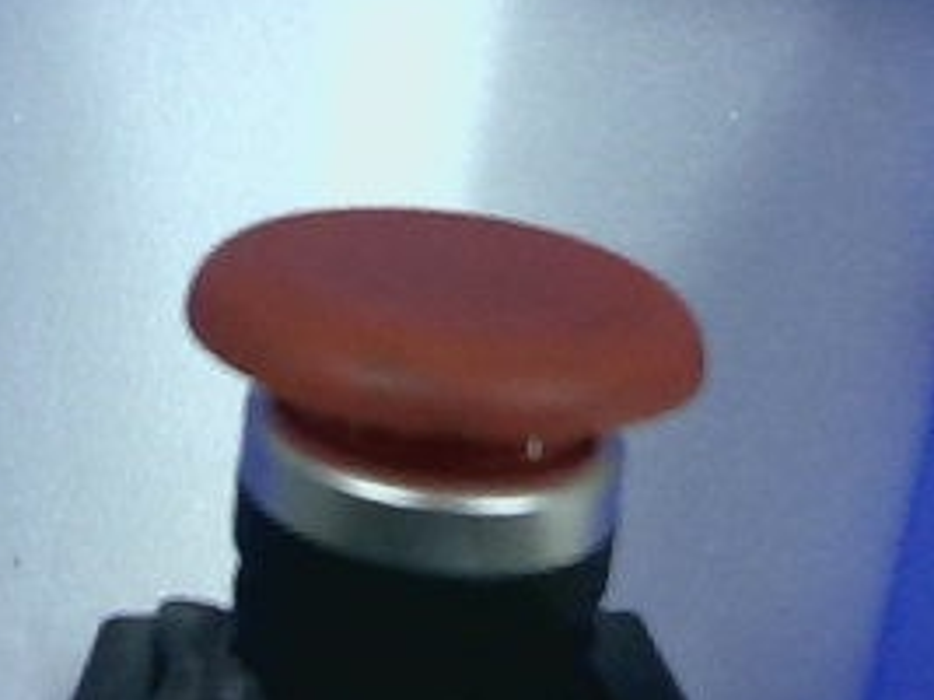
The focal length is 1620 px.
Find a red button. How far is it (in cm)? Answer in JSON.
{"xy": [428, 344], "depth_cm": 13.2}
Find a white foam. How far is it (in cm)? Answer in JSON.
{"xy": [141, 40], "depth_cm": 25.3}
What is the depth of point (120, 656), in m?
0.147
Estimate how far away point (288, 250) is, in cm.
14.6
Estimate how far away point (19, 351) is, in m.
0.262
